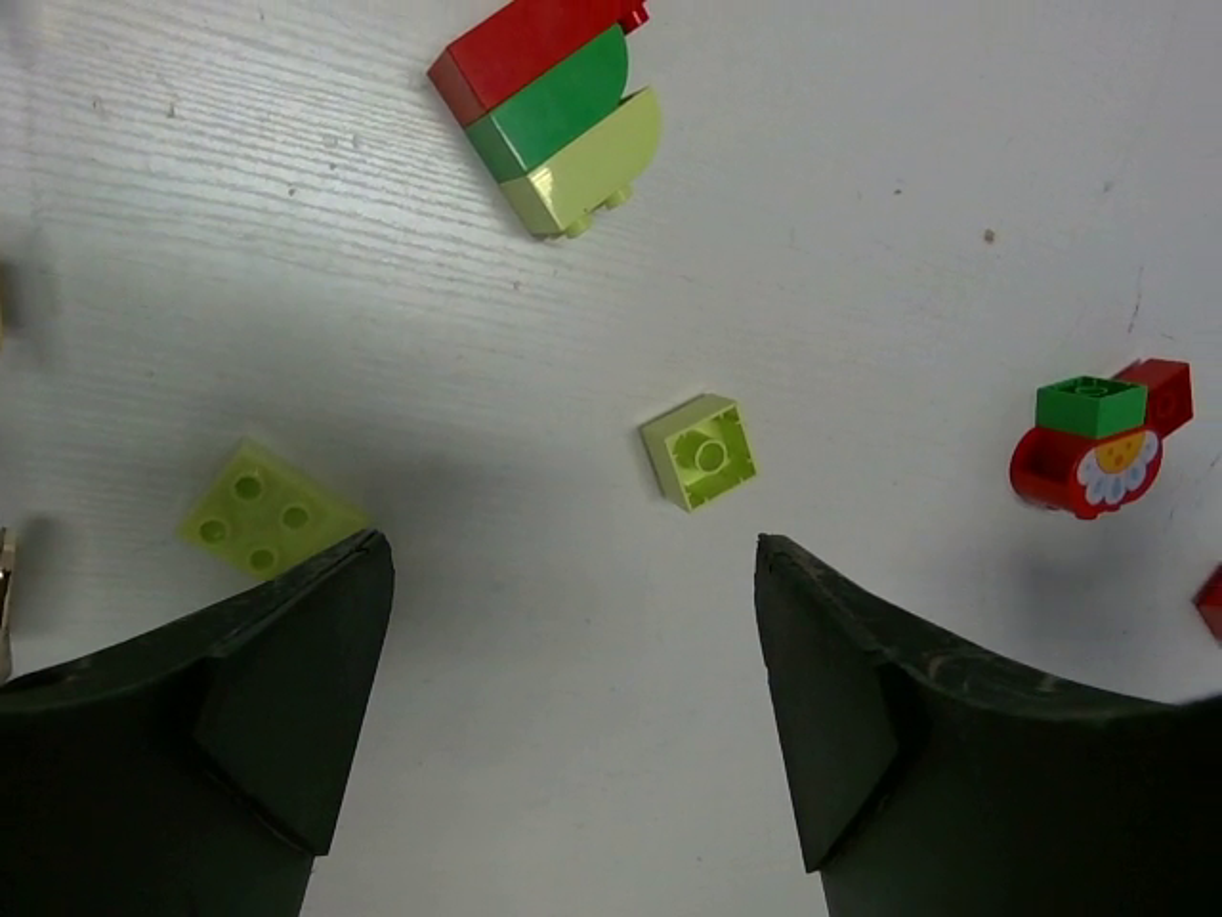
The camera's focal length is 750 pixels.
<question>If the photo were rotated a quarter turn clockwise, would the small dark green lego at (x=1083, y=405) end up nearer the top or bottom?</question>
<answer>bottom</answer>
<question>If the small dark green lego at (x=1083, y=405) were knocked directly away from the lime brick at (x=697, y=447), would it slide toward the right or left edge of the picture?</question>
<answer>right</answer>
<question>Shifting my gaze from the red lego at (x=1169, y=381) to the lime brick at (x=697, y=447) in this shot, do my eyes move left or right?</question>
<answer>left</answer>
